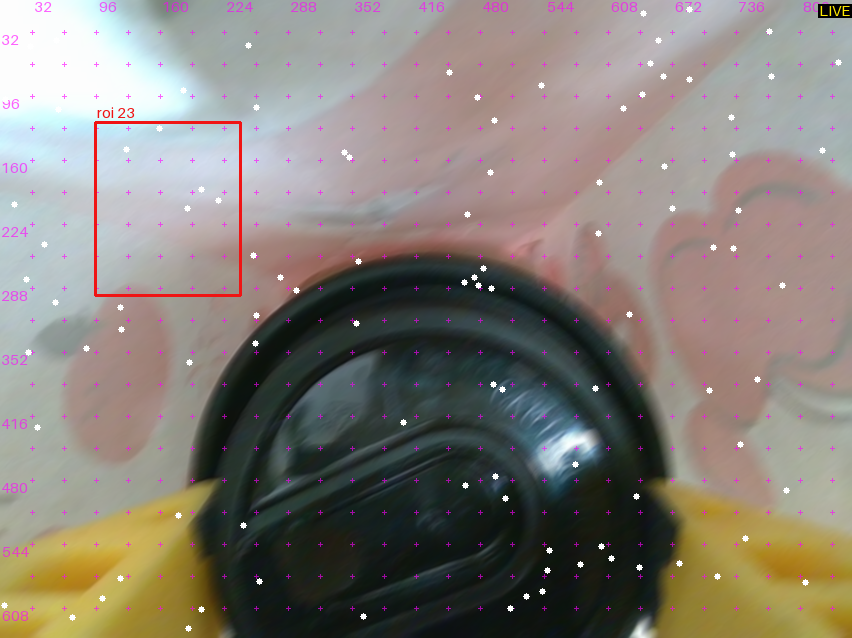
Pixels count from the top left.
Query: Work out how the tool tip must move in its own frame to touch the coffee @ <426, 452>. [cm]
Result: Left by 0.2 centimeters / up by 1.4 centimeters / back by 0.1 centimeters.
